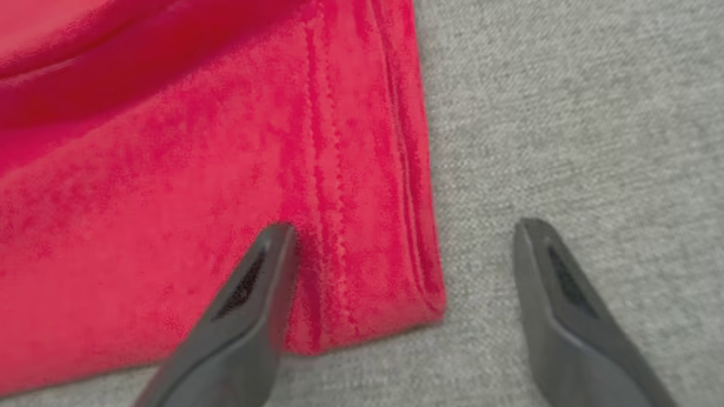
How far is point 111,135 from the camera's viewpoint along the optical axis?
124 millimetres

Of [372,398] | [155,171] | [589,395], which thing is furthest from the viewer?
[155,171]

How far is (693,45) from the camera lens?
0.328 ft

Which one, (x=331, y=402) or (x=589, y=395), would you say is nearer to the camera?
(x=589, y=395)

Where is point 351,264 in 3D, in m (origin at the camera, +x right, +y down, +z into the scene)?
(-0.002, 0.010, 0.100)

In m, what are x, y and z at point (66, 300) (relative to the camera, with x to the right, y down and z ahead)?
(-0.055, 0.018, 0.115)

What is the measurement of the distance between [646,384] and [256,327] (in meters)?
0.050

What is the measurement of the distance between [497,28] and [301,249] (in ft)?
0.190

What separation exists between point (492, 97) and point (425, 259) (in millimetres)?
34

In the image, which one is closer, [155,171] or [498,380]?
[498,380]

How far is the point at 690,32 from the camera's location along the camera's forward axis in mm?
101

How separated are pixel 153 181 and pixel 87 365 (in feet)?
0.115

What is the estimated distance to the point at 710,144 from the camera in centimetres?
9.3

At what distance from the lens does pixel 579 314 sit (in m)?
0.079

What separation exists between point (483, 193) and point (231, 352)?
0.048 metres

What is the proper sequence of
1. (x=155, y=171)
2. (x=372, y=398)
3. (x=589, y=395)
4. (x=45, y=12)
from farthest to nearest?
(x=45, y=12) > (x=155, y=171) > (x=372, y=398) > (x=589, y=395)

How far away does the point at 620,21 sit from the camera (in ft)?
0.348

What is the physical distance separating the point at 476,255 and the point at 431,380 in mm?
21

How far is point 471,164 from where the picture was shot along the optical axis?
103 mm

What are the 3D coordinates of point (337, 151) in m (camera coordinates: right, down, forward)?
(-0.004, -0.010, 0.108)

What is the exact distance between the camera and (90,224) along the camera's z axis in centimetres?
11.9

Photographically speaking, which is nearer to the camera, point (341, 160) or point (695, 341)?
point (695, 341)

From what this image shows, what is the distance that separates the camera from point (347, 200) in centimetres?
10.4
